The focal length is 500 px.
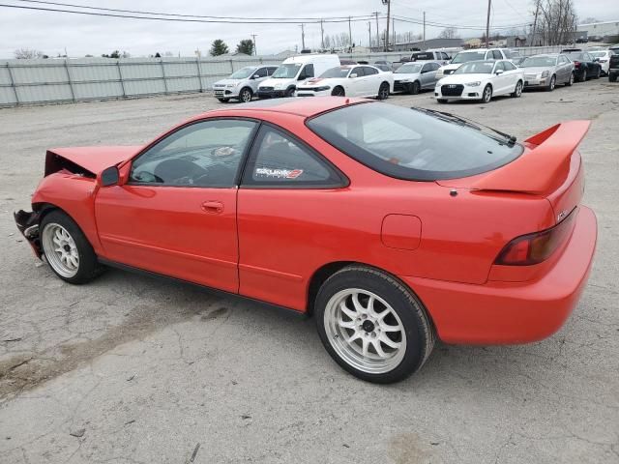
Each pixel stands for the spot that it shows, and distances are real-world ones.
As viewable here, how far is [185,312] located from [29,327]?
1109 mm

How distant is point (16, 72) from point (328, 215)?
96.5 feet

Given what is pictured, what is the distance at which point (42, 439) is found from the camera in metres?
2.47

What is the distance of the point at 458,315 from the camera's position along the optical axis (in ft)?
7.79

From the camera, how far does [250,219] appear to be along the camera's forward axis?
9.57ft

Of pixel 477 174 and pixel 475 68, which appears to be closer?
pixel 477 174

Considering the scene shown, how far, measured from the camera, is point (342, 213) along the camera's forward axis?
8.45ft

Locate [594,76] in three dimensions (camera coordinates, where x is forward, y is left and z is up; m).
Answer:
(27.44, -15.73, 8.57)

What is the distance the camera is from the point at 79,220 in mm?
3988

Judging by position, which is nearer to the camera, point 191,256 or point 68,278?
point 191,256

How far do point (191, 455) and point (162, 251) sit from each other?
154 cm

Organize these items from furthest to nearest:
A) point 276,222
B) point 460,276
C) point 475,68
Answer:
1. point 475,68
2. point 276,222
3. point 460,276

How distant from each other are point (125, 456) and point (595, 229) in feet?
9.35

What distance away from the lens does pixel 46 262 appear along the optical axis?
4.50 metres

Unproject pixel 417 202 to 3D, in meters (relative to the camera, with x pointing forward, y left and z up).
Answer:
(2.39, -0.52, 0.14)

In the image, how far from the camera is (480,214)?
225 cm

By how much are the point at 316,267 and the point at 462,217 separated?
0.85 meters

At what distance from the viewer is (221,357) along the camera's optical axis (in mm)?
3107

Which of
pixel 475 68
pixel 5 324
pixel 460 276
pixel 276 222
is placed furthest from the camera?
pixel 475 68

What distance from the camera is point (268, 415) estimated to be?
2.57 metres

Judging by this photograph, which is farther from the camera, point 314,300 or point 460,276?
point 314,300

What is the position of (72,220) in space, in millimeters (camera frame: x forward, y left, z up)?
(4090, 1954, 92)

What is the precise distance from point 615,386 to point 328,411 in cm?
152
